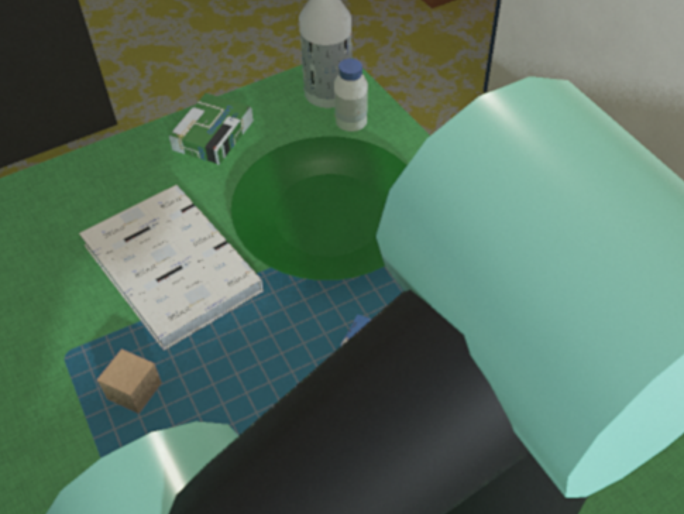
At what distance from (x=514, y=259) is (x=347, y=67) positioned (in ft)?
2.65

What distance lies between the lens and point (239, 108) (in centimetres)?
108.1

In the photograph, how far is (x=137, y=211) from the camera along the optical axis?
97.6 cm

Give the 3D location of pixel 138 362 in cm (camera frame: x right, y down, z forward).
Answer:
(-20.2, 10.5, 82.8)

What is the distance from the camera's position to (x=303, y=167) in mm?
1036

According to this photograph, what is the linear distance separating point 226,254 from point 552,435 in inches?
27.91

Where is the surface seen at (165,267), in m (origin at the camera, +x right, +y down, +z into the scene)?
(-0.196, 0.012, 0.923)

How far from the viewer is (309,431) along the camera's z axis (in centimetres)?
32.3

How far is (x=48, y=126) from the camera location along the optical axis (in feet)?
7.47

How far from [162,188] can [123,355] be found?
0.882ft

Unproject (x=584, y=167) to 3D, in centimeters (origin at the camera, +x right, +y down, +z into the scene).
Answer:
(8.2, -3.0, 26.5)

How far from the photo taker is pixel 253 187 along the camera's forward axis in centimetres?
100.5

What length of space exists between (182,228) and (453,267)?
0.72 m

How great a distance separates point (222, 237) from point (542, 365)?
28.67 inches

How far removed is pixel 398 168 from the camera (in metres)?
1.02

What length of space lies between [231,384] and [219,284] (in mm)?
117

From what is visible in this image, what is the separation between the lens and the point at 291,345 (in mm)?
881

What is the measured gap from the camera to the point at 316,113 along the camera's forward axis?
111.3cm
